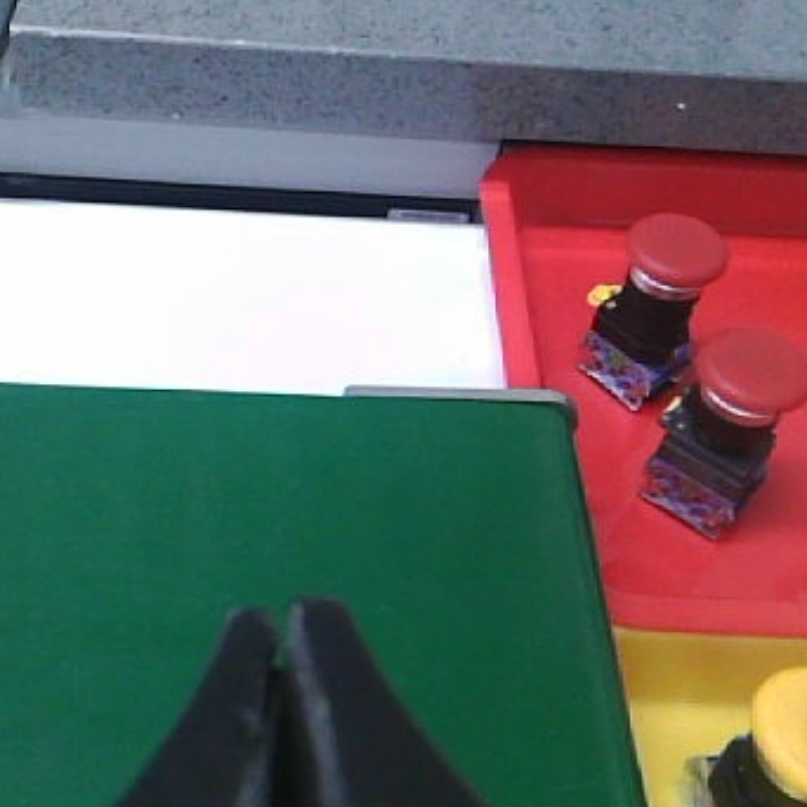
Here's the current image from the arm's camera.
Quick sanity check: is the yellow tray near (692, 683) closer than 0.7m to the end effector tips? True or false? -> True.
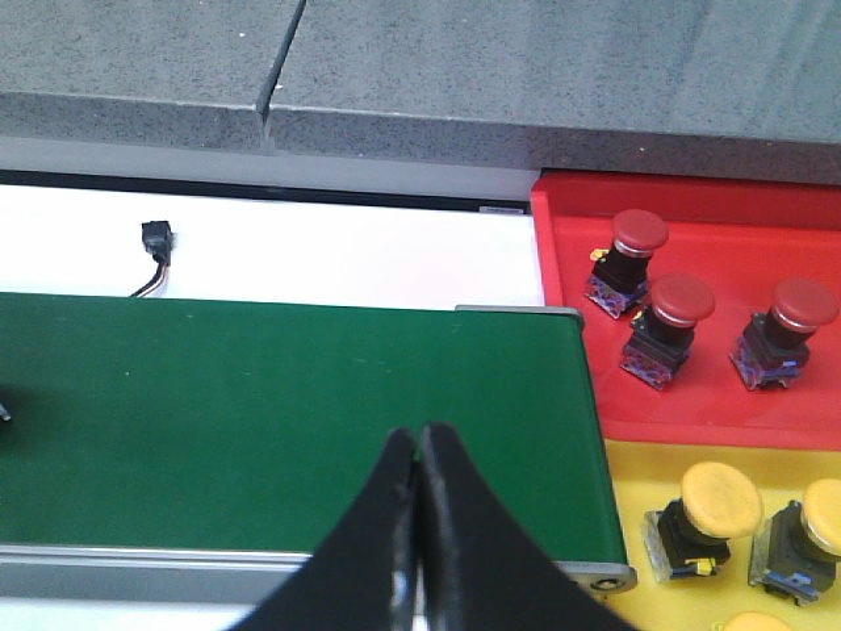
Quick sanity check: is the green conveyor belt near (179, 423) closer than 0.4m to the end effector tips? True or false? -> True.
